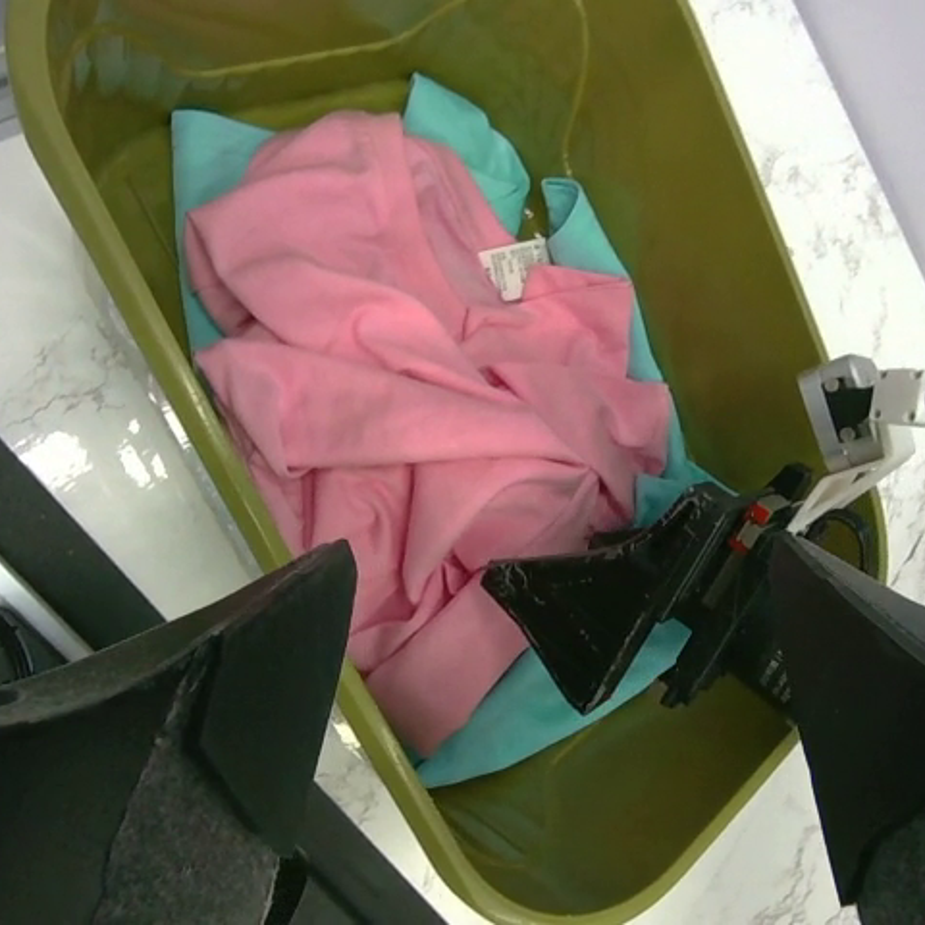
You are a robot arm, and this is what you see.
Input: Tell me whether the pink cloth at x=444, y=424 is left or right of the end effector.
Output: Left
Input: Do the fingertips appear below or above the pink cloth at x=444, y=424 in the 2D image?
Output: Below
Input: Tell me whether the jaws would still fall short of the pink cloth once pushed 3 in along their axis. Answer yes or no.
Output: Yes
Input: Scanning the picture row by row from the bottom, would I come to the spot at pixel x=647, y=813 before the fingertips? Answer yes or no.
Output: Yes
